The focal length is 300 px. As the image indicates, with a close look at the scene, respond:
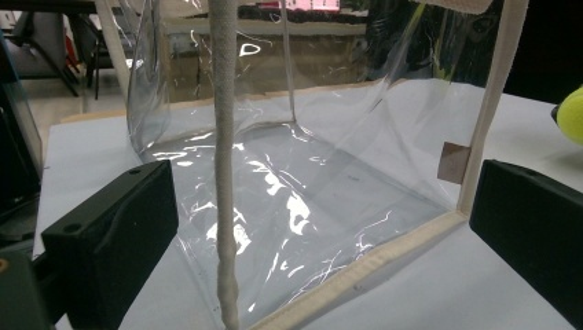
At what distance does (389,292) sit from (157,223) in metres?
0.137

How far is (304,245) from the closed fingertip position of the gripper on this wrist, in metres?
0.098

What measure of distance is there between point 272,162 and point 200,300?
163 millimetres

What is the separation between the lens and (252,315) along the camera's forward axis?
0.153 m

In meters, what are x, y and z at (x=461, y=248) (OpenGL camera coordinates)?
(0.117, -0.057, -0.201)

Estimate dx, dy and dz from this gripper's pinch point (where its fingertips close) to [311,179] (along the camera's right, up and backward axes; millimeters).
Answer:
(9, -7, -162)

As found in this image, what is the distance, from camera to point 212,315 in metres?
0.152

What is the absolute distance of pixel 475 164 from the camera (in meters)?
0.215

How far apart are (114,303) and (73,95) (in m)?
2.782

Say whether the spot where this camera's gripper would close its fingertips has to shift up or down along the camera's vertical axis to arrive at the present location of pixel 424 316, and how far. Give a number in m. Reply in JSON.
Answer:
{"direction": "down", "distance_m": 0.072}

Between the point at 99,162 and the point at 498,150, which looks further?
the point at 498,150

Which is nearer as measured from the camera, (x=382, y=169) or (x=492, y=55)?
(x=492, y=55)

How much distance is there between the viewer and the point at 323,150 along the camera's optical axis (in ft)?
1.097

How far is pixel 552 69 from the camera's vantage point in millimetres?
751

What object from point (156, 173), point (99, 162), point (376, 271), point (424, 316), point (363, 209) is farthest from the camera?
point (99, 162)

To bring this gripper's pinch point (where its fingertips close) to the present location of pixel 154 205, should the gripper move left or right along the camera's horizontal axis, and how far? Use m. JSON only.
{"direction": "left", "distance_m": 0.046}

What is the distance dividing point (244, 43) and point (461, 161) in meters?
0.274

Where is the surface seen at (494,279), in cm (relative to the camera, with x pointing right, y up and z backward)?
(12.3, -7.0, -17.8)

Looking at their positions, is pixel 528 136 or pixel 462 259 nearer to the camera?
pixel 462 259

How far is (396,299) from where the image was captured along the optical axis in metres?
0.161

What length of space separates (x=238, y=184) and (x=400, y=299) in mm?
154

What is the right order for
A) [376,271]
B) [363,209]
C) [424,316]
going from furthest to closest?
[363,209]
[376,271]
[424,316]

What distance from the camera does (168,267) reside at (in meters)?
0.176

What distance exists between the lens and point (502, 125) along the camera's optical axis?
44.0 centimetres

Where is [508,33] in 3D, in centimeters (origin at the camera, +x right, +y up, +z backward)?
(13.0, 7.8, -17.5)

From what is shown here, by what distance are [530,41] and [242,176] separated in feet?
2.939

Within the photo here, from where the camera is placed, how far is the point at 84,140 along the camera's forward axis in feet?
1.056
